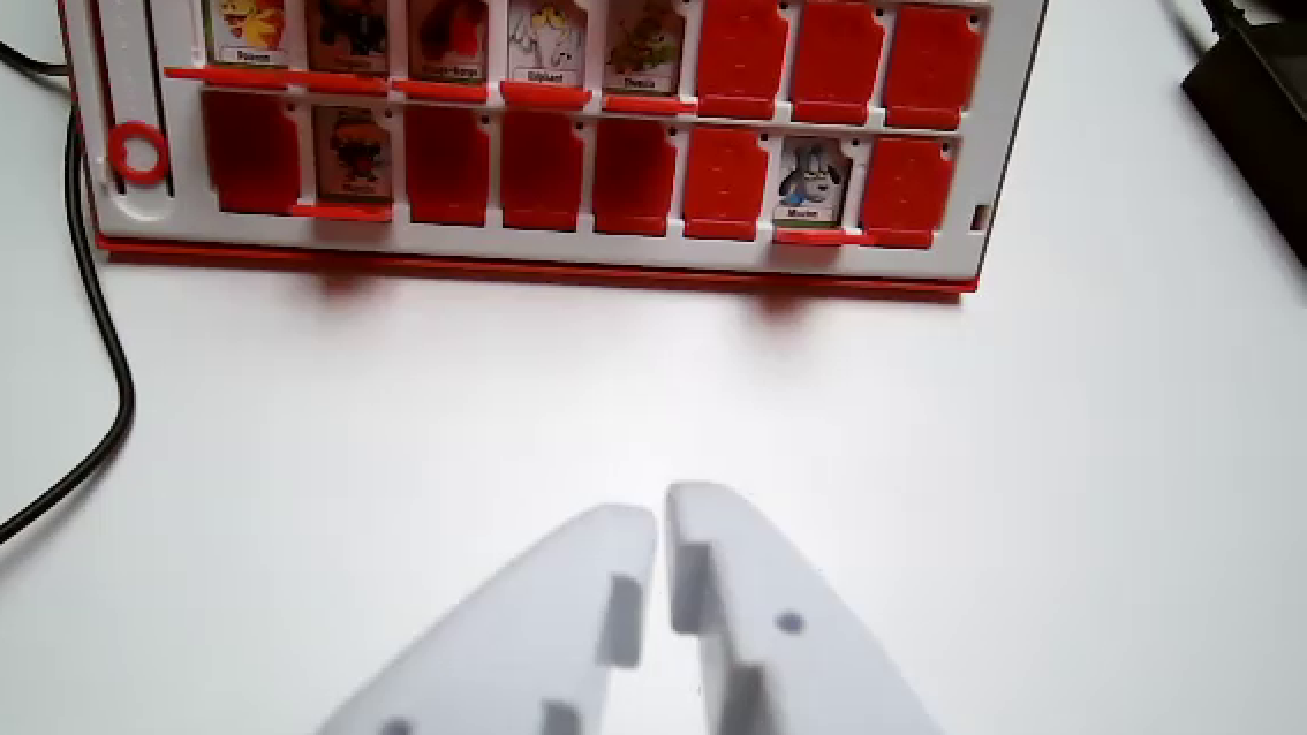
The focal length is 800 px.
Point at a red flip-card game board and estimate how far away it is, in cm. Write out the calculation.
Position in the image: (522, 249)
Opposite edges: (77, 99), (1024, 99)
Size in pixels = 1024 − 77 = 947 px
Real size ≈ 30.4 cm
Depth = focal length × real size / size in pixels = 800 × 30.4 / 947 = 25.7 cm
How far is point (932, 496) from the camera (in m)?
0.260
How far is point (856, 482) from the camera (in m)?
0.261
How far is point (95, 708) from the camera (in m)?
0.218
